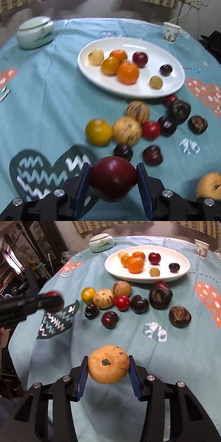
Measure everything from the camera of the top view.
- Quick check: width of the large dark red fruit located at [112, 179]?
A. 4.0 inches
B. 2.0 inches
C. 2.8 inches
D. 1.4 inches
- D
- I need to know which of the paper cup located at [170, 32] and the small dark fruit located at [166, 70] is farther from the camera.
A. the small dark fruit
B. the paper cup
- B
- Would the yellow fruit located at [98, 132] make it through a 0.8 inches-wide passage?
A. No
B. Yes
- A
